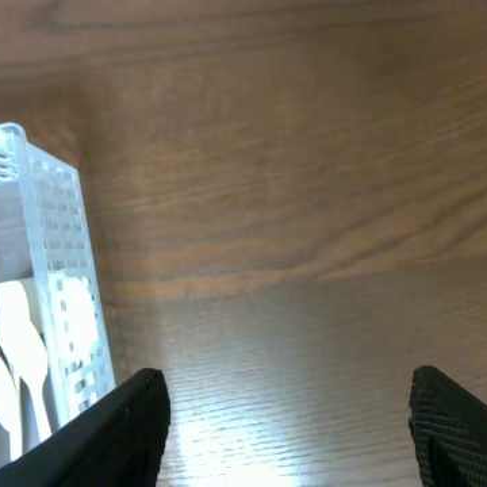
left or right of the jaws: the white spoon at pixel (19,338)
Looks like left.
Would the white spoon at pixel (19,338) remain out ahead of the end effector after it moves 110 mm forward? Write 1 for yes and 0 for no.
1
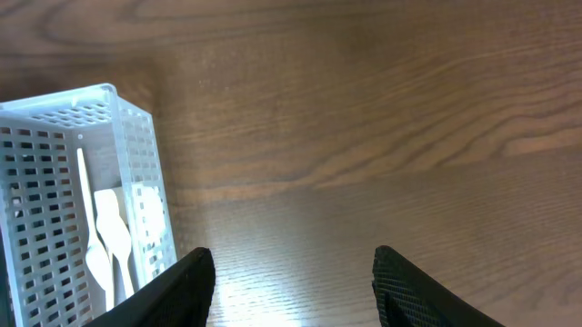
left or right of the jaws: the white spoon at pixel (95,257)
Looks like left.
Would the white spoon at pixel (95,257) remain out ahead of the end effector after it moves 340 mm forward? Write 1 for yes and 0 for no.
0
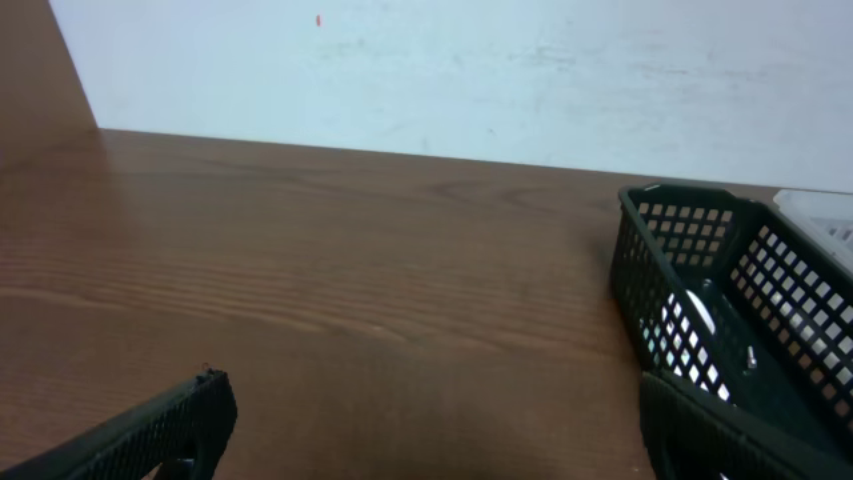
left or right of the jaws: the dark slotted container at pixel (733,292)
Looks like right.
Would the dark slotted container remain out ahead of the end effector after it moves 500 mm forward? Write 1 for yes and 0 for no.
0
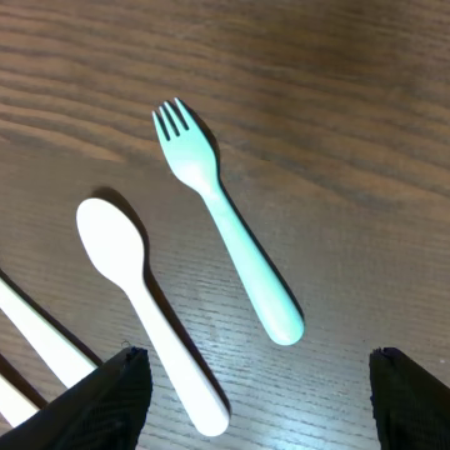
left or right of the jaws: the teal fork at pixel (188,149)
Looks like left.
Would the teal fork remain out ahead of the end effector after it moves 100 mm forward? Write 1 for yes and 0 for no.
1
